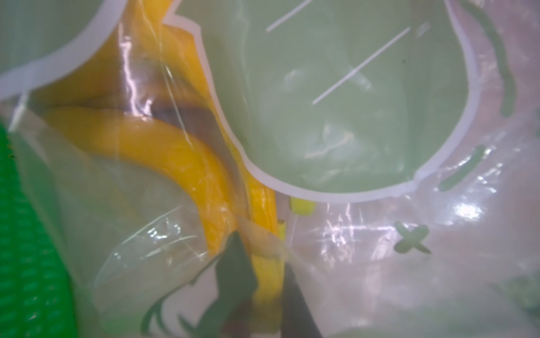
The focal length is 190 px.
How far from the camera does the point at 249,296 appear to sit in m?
0.07

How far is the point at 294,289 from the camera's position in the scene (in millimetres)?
75
